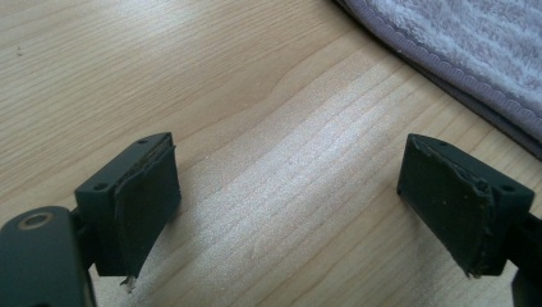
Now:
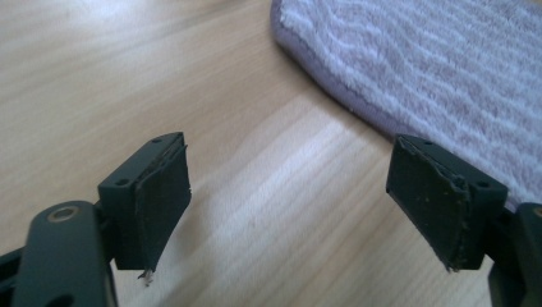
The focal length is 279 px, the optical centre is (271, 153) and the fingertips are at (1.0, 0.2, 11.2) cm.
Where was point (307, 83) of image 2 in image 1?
[351, 24]
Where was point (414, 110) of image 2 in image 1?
[473, 52]
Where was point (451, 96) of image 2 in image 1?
[518, 37]
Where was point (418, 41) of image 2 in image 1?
out of view
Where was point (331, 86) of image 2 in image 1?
[378, 26]
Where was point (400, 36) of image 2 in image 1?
out of view
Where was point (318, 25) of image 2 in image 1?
out of view
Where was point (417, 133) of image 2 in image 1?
[475, 77]
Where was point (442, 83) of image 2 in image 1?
[508, 24]
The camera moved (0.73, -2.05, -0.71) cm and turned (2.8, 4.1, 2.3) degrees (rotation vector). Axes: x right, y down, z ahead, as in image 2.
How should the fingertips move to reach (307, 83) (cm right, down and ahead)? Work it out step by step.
In image 1: (351, 24)
Lens distortion: small
Corrected for the turn = (351, 24) rotated by (-2.8, -4.1, -2.3) degrees = (324, 40)
Parallax in y = 40 - 83 = -43 px
Pixels from centre = 40 - 153 = -113 px
Depth = (focal length · move down - pixels from centre · move ahead) / parallax = (279 · (-2.05) - (-113) · (-0.71)) / (-43) = (-571.95 - 80.23) / (-43) = -652.18 / (-43) = 15.2 cm
Right of the camera = (x - centre x) · depth / focal length = (307 - 271) · 15.2 / 279 = 2.0 cm
Down from the camera = (y - centre y) · depth / focal length = (83 - 153) · 15.2 / 279 = -3.8 cm
Offset = (right, down, depth) - fingertips = (2.0, -3.8, 15.2) - (1.0, 0.2, 11.2) = (1.0, -4.0, 4.0) cm
Between the fingers? no
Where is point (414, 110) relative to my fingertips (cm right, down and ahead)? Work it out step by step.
In image 1: (473, 52)
Lens distortion: small
Corrected for the turn = (473, 52) rotated by (-2.8, -4.1, -2.3) degrees = (437, 64)
Parallax in y = 64 - 110 = -46 px
Pixels from centre = 64 - 153 = -89 px
Depth = (focal length · move down - pixels from centre · move ahead) / parallax = (279 · (-2.05) - (-89) · (-0.71)) / (-46) = (-571.95 - 63.19) / (-46) = -635.14 / (-46) = 13.8 cm
Right of the camera = (x - centre x) · depth / focal length = (414 - 271) · 13.8 / 279 = 7.1 cm
Down from the camera = (y - centre y) · depth / focal length = (110 - 153) · 13.8 / 279 = -2.1 cm
Offset = (right, down, depth) - fingertips = (7.1, -2.1, 13.8) - (1.0, 0.2, 11.2) = (6.1, -2.3, 2.6) cm
Between the fingers? no
